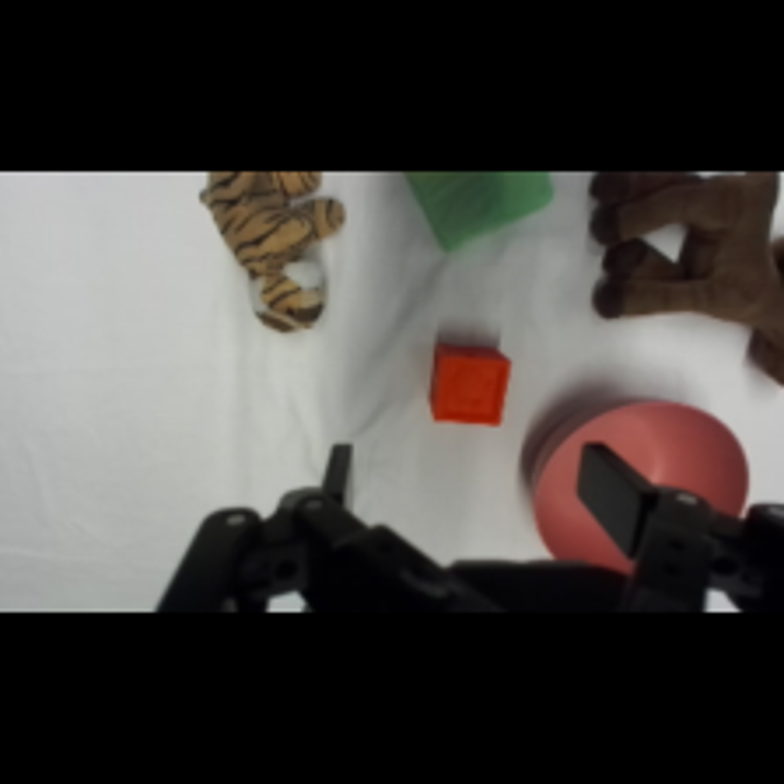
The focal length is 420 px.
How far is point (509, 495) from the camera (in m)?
0.430
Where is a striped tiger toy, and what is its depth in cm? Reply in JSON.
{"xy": [271, 236], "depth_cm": 29.9}
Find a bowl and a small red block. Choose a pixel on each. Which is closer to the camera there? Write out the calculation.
Bowl: pixel (656, 456), depth ≈ 40.5 cm
Small red block: pixel (470, 383), depth ≈ 34.3 cm
Comparison: 34.3 < 40.5
Closer: small red block
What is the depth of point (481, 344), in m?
0.384
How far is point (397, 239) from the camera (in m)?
0.359
